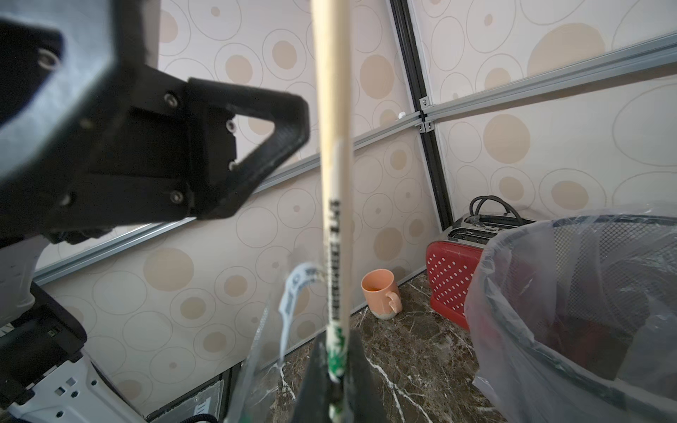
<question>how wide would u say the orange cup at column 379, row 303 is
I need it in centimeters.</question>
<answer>8.4</answer>
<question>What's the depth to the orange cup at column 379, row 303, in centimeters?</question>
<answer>59.9</answer>
